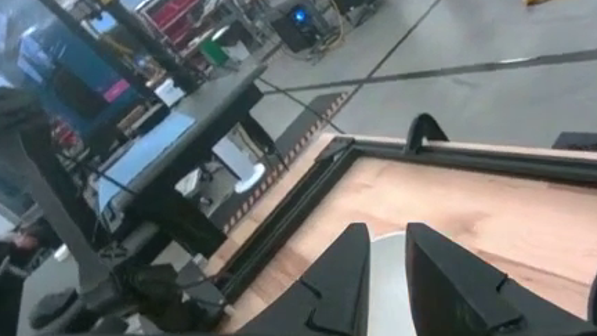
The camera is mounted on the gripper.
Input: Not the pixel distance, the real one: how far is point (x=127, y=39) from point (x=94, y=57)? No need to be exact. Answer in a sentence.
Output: The distance separating point (x=127, y=39) and point (x=94, y=57) is roughly 0.7 meters.
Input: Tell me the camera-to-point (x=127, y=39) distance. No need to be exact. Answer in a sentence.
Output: From where the picture was taken, point (x=127, y=39) is about 1.5 meters away.
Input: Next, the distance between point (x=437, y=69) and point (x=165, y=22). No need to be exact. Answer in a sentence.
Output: A straight line from point (x=437, y=69) to point (x=165, y=22) would be 3.3 meters long.
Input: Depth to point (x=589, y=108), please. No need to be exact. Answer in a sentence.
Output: Seen from the camera, point (x=589, y=108) lies at a depth of 1.7 meters.
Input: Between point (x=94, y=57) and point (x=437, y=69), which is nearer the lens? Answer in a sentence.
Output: Of the two, point (x=437, y=69) and point (x=94, y=57), the one nearest the camera is point (x=94, y=57).
